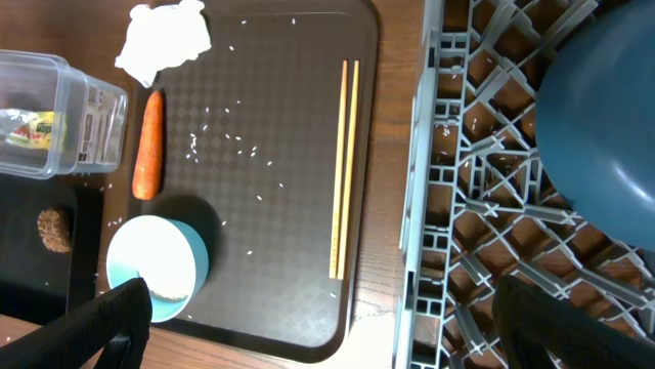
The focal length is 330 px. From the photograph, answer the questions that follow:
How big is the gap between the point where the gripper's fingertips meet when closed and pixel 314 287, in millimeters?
294

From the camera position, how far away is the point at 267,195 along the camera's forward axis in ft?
1.279

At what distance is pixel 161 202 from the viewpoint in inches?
16.65

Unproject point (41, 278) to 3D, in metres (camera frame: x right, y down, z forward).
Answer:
(-0.400, 0.135, 0.466)

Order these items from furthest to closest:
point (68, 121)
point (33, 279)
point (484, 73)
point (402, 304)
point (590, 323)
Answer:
point (33, 279), point (68, 121), point (484, 73), point (402, 304), point (590, 323)

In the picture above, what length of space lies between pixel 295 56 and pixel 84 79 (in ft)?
0.797

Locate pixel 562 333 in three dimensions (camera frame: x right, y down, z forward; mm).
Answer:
(46, 29, 64)

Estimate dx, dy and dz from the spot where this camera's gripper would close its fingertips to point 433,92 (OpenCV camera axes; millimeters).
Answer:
(85, -105, 164)

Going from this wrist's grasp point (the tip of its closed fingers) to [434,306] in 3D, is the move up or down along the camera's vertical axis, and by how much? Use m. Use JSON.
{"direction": "down", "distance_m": 0.093}

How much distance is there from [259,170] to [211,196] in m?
0.071

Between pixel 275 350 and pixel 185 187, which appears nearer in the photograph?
pixel 275 350

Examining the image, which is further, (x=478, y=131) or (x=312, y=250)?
(x=312, y=250)

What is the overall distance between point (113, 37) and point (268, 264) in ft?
1.213

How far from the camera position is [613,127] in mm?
221

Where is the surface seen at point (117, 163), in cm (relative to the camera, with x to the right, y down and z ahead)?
(-27.6, -2.6, 44.1)

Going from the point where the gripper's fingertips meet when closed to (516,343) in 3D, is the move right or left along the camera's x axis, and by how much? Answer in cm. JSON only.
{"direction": "right", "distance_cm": 4.9}

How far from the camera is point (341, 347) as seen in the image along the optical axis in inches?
14.56

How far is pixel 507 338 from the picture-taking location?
0.086 meters

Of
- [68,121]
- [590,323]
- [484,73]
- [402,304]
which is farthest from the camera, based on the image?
[68,121]

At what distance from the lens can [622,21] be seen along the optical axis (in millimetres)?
228

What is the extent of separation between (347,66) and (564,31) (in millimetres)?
200

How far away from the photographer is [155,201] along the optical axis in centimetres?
42.5

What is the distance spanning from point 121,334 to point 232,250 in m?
0.337

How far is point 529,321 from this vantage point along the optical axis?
0.073m

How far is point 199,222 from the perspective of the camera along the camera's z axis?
411 millimetres

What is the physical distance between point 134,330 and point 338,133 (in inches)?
12.26

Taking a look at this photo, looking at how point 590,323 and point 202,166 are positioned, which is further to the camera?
point 202,166
